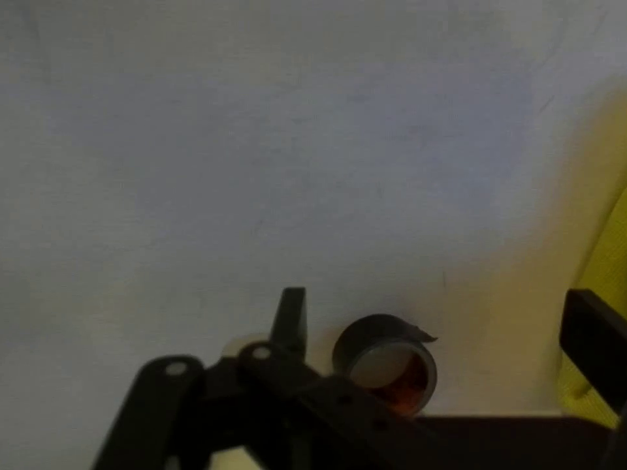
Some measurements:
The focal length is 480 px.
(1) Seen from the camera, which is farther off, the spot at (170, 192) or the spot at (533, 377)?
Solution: spot at (533, 377)
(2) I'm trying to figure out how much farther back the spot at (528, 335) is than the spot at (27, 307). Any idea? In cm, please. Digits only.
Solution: 4.4
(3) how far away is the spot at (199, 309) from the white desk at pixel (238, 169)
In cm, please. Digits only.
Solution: 7.0
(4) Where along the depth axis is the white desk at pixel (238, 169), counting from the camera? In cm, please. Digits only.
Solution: 21.9
